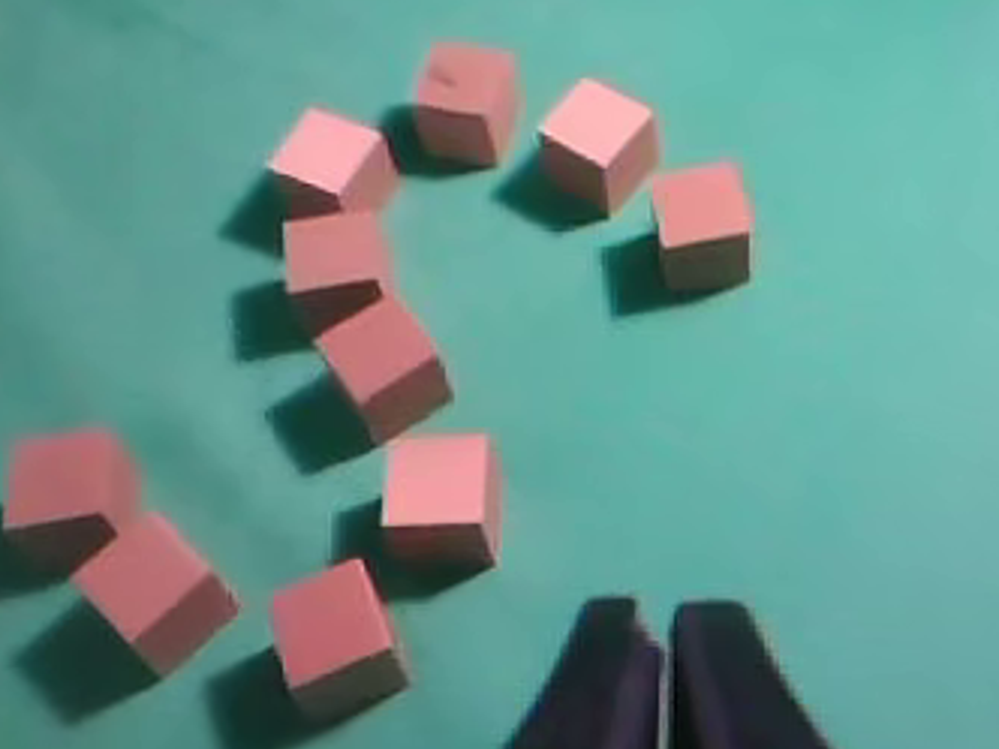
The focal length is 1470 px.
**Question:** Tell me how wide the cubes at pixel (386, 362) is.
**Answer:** 3 cm.

